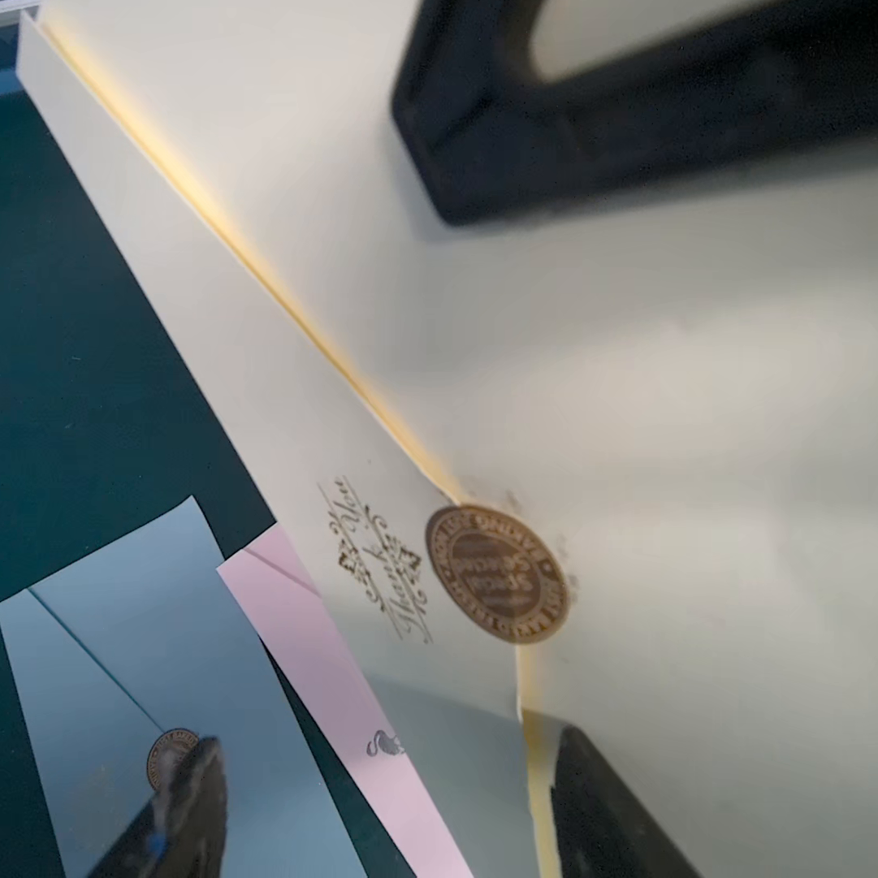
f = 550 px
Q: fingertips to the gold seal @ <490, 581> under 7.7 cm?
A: Yes.
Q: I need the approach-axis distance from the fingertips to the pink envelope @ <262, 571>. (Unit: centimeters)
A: 16.0
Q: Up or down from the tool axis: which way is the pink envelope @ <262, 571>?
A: down
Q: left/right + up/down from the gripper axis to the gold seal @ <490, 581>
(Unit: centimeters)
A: 1.6 to the right and 2.8 up
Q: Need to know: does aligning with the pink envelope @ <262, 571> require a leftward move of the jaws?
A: Yes.
